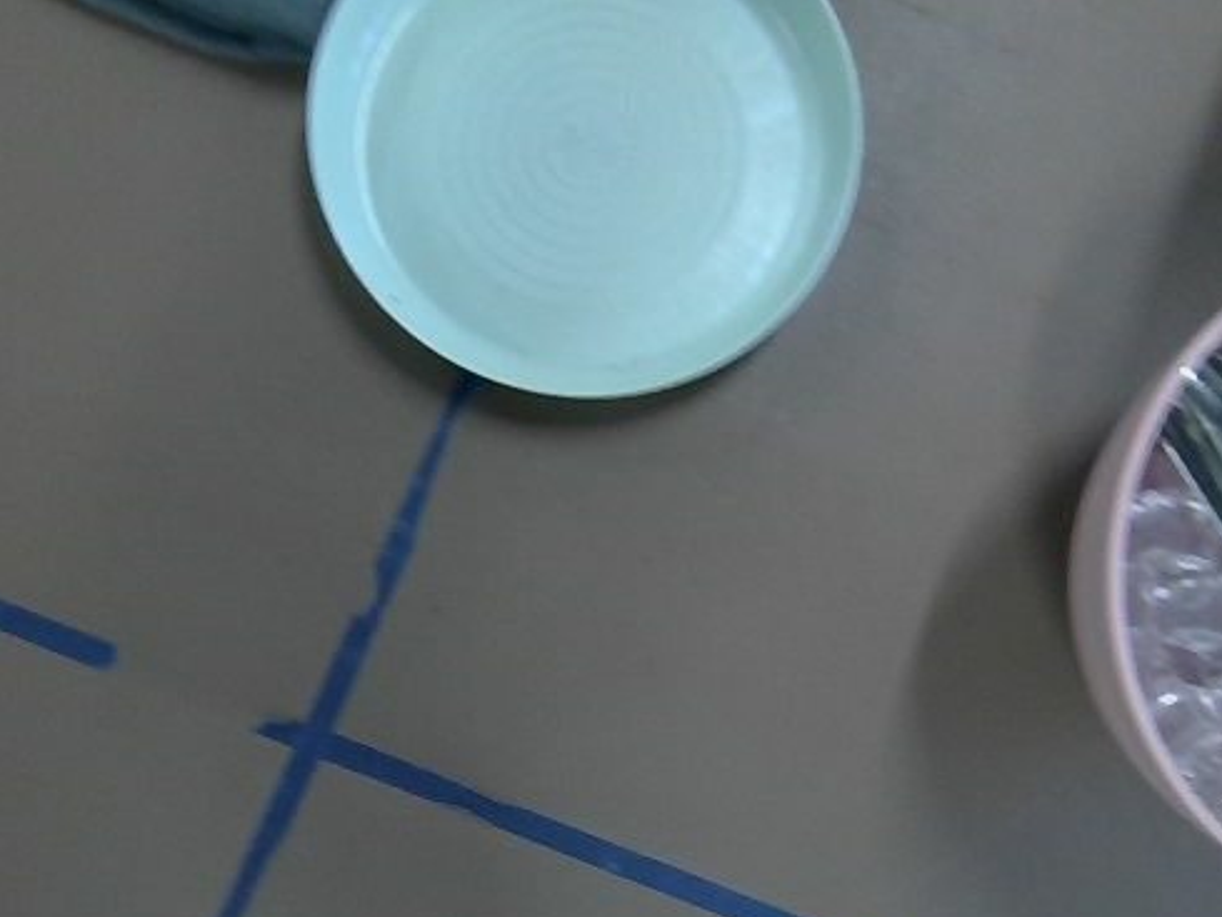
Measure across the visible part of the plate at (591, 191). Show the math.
Real size ≈ 18.2 cm
Edges: (318, 194), (855, 194)
Size in the image = 855 − 318 = 537 px
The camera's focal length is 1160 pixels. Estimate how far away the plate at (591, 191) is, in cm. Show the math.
Depth = focal length × real size / size in the image = 1160 × 18.2 / 537 = 39.3 cm
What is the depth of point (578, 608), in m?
0.40
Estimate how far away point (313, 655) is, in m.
0.39
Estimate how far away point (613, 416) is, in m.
0.40
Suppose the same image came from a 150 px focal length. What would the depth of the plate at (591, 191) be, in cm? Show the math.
Depth = focal length × real size / size in the image = 150 × 18.2 / 537 = 5.1 cm
